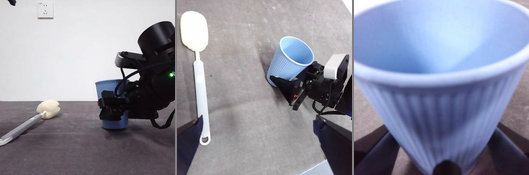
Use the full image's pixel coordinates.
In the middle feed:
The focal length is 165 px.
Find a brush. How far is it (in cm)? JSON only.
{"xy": [200, 91], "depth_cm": 31.5}
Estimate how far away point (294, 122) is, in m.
0.406
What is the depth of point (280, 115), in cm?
39.6
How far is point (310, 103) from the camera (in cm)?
46.0
